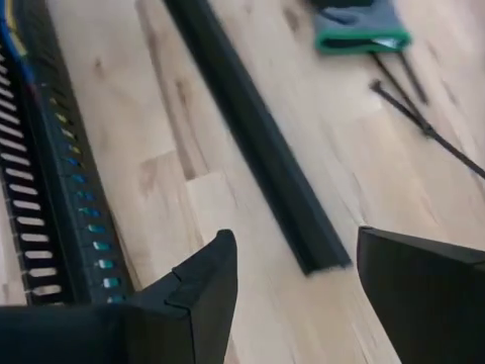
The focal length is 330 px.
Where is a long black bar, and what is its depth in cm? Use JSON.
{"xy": [308, 231], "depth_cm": 25.8}
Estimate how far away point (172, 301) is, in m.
0.061
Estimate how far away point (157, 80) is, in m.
0.303
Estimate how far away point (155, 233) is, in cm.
27.3
